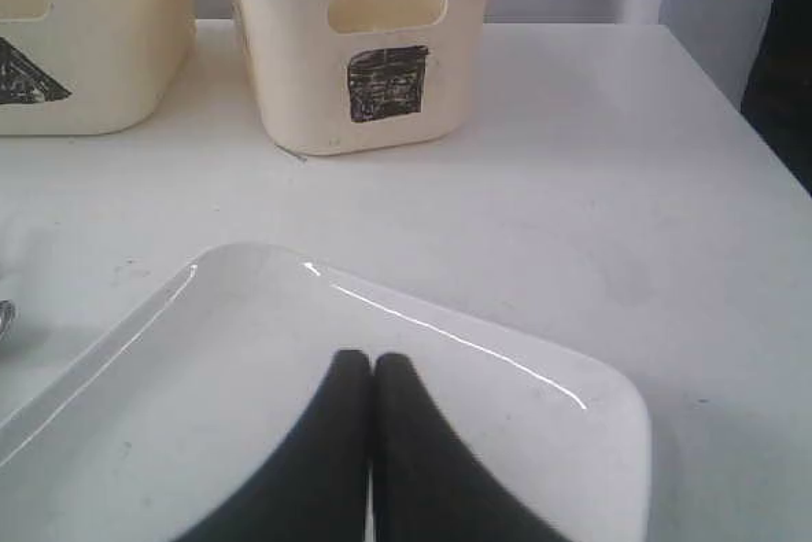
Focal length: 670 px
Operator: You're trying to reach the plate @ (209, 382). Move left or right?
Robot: Left, that's it.
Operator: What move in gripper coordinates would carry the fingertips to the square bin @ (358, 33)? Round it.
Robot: The gripper should go 1 cm to the left, 3 cm up and 35 cm forward.
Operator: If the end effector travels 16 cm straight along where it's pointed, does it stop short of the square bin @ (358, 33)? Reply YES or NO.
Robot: YES.
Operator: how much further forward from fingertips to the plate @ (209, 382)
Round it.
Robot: 19 cm or so.
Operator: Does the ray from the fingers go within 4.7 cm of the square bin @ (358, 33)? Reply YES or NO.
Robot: YES.
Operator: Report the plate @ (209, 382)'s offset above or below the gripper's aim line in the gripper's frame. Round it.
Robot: For the arm to point straight at the plate @ (209, 382), its up/down shift in the gripper's frame is 12 cm down.
